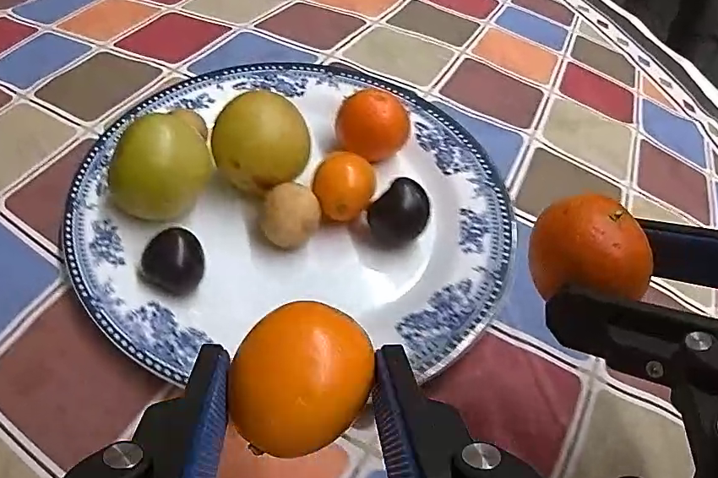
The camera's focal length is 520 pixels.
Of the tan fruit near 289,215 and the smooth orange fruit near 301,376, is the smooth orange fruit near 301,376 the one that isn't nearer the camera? no
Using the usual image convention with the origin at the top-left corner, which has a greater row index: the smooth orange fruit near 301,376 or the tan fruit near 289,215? the smooth orange fruit
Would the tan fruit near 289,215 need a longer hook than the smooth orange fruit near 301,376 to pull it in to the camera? yes
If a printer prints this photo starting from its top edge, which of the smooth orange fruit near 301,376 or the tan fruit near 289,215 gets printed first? the tan fruit
